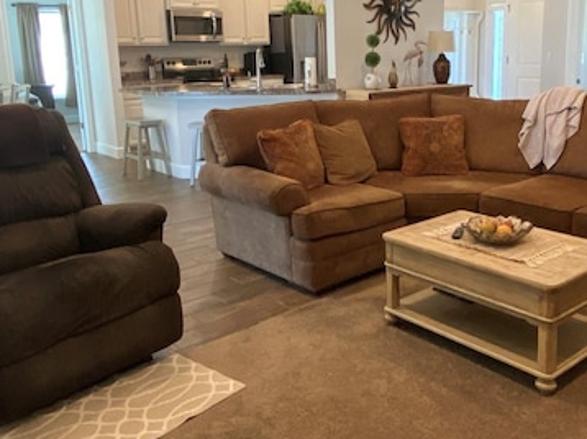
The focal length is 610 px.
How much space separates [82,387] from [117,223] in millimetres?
686

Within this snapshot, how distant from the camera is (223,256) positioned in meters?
4.04

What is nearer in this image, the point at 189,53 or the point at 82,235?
the point at 82,235

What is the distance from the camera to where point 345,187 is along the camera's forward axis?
144 inches

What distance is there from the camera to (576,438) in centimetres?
207

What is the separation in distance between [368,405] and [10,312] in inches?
51.3

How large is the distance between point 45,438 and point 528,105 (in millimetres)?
3299

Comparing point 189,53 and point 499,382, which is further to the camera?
point 189,53

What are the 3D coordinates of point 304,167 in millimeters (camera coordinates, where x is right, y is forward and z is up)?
(70, 3635, 311)

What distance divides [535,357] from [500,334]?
0.75 feet

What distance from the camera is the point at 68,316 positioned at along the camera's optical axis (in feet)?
7.70

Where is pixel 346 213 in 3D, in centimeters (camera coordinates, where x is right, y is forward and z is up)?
(30, 334, 3)

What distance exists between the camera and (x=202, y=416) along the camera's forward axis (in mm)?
2362

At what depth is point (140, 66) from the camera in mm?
8249

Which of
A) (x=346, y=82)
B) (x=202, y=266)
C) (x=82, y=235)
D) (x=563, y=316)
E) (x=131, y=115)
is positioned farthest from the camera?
(x=131, y=115)

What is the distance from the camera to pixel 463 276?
2.56m

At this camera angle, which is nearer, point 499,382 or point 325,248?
point 499,382

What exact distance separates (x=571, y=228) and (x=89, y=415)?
238 cm

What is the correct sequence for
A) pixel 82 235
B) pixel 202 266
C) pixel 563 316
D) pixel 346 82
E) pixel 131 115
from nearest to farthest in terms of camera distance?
pixel 563 316 → pixel 82 235 → pixel 202 266 → pixel 346 82 → pixel 131 115

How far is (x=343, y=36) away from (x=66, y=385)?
450 cm

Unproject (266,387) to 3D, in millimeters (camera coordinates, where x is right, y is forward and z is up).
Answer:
(-99, 2522, -666)

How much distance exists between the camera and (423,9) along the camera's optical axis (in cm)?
665

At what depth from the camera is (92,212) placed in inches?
115
